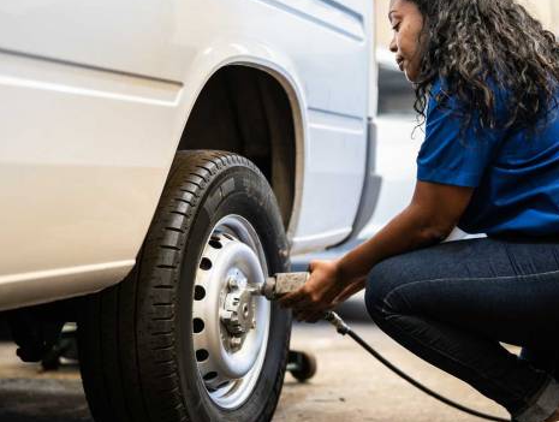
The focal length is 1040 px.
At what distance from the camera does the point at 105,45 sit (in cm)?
187

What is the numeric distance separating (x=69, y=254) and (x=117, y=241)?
0.47 ft

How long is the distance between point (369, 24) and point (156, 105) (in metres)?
1.39

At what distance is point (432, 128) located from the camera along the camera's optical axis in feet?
7.12

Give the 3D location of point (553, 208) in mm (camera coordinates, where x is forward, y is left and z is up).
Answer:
(2179, -579, 4)

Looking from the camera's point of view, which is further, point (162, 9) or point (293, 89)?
point (293, 89)

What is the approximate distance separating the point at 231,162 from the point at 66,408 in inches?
51.5

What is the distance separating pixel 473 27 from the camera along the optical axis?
222 cm

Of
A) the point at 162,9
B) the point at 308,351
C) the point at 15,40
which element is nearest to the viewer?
the point at 15,40

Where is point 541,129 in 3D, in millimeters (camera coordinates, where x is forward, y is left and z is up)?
(2176, -554, 172)

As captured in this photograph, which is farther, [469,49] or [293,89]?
[293,89]

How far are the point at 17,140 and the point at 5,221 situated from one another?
5.3 inches

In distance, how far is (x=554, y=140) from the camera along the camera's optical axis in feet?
7.17

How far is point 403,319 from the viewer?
225 cm

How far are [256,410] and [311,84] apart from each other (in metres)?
0.86

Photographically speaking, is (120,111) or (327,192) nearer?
(120,111)

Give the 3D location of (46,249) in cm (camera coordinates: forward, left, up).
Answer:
(182, 40, -6)

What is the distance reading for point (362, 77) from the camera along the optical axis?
319cm

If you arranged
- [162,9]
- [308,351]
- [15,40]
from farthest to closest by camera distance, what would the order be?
1. [308,351]
2. [162,9]
3. [15,40]

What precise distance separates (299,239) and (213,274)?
623 millimetres

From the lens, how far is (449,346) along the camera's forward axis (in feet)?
7.35

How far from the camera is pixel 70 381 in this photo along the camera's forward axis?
384cm

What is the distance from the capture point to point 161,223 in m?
2.19
